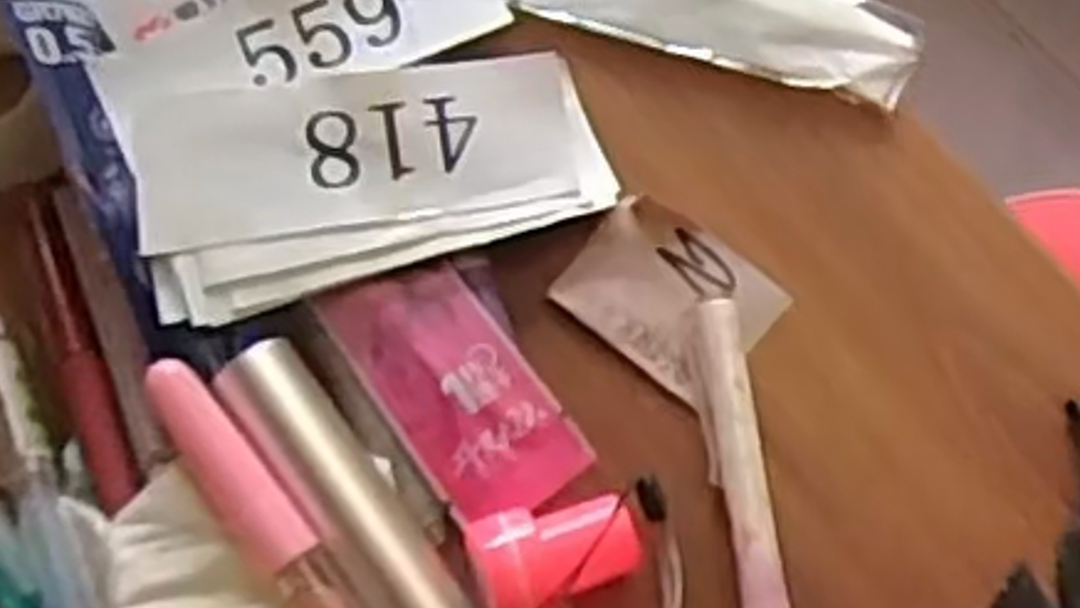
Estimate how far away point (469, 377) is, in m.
0.362
